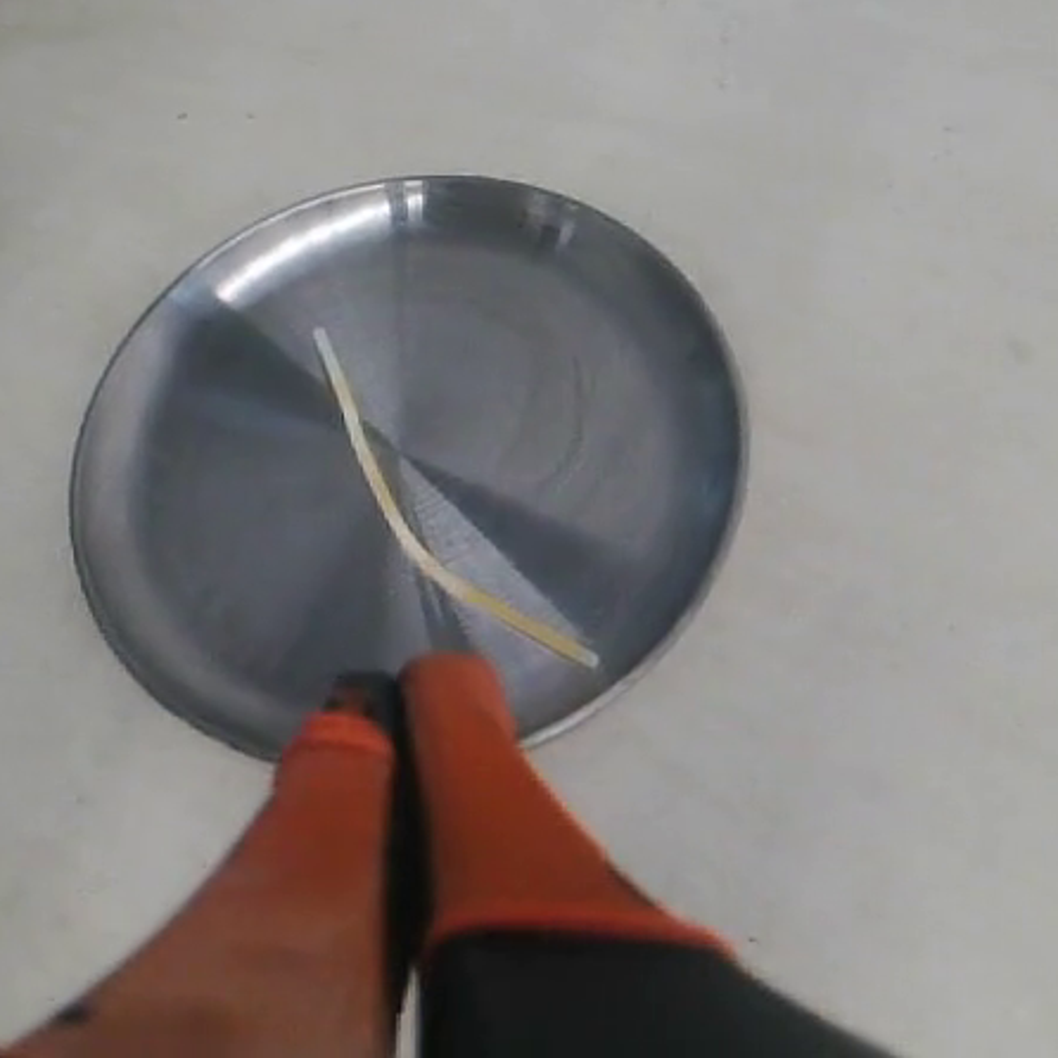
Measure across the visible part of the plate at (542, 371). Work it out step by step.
Real size ~ 26.1 cm
Opposite edges: (71, 483), (744, 441)
Size in pixels = sqrt((744 - 71)**2 + (483 - 441)**2) = 674 px
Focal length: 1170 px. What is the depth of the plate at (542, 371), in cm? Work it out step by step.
Distance from the camera = focal length * real size / size in pixels = 1170 * 26.1 / 674 = 45.3 cm
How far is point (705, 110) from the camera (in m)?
0.523
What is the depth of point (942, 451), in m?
0.421
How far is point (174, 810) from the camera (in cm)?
40.9
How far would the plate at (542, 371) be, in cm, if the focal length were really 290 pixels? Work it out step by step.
Distance from the camera = focal length * real size / size in pixels = 290 * 26.1 / 674 = 11.2 cm
